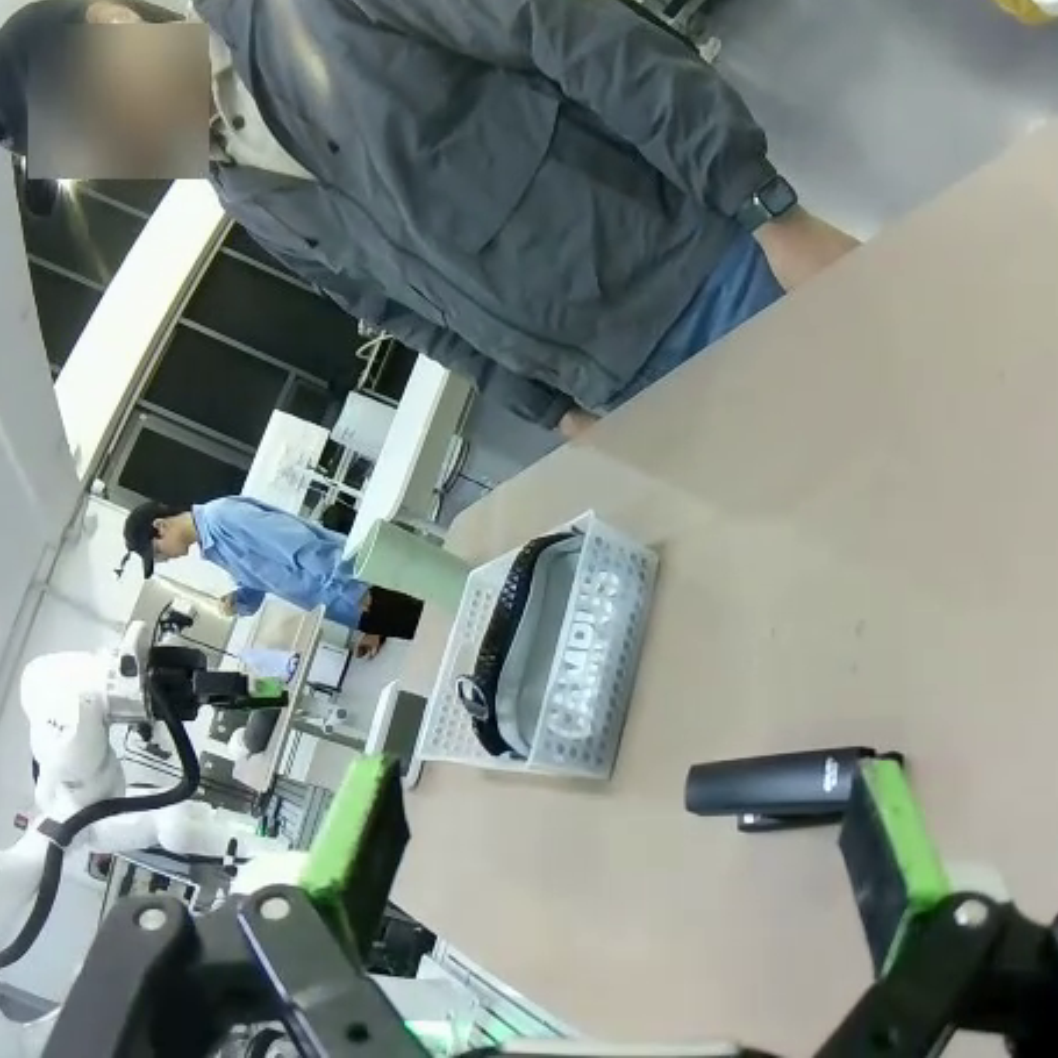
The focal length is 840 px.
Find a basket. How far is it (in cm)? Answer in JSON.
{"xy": [589, 668], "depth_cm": 64.4}
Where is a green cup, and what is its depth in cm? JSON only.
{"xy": [398, 559], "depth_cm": 106.1}
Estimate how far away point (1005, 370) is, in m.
0.417
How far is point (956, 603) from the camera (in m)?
0.395
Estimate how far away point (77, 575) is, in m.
5.021
